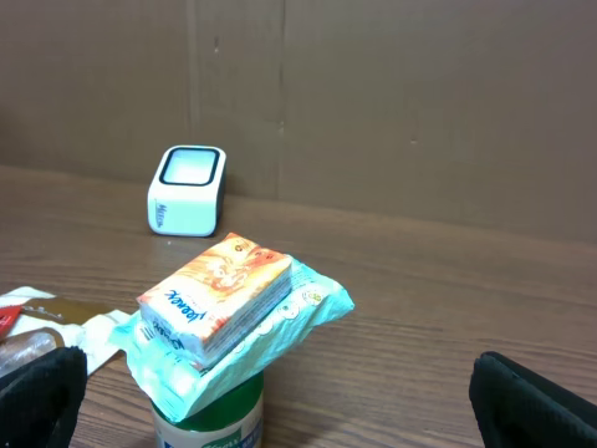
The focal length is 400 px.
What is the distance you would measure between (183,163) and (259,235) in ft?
0.48

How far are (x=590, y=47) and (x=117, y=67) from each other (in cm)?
65.3

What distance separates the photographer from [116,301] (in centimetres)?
39.8

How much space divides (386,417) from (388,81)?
0.43 m

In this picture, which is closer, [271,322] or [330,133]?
[271,322]

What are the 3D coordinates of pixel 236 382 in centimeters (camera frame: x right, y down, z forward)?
(-3.2, 8.2, 20.6)

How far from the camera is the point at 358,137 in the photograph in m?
0.59

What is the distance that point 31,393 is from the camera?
0.07 meters

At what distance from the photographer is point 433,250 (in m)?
0.54

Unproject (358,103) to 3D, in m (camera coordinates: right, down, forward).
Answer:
(0.085, -0.170, 0.575)

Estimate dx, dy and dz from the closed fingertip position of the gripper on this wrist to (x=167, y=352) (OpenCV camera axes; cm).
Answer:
(-6.4, 3.3, 11.2)

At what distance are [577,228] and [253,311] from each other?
1.835 feet

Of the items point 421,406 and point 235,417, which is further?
point 421,406

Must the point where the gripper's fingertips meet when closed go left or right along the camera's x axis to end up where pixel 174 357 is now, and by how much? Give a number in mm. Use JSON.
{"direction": "left", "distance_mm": 59}

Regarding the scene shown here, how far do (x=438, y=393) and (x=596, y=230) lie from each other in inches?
16.41

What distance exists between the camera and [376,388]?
32.4cm

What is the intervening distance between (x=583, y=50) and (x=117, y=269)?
1.997 ft

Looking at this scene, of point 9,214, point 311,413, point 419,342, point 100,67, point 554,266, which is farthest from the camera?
point 100,67

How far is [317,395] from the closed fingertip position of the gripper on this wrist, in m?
0.24

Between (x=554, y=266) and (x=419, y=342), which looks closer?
(x=419, y=342)

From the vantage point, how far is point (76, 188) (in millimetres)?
659

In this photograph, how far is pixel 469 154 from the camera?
1.876 ft

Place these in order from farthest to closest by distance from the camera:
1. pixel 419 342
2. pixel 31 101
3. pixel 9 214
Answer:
pixel 31 101
pixel 9 214
pixel 419 342

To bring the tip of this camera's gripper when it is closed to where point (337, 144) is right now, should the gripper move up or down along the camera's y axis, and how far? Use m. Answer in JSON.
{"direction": "up", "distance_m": 0.152}

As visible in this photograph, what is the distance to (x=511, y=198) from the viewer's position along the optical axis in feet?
1.92

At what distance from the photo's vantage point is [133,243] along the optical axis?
1.666 ft

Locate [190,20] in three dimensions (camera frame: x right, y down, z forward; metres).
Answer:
(-0.156, -0.295, 0.574)
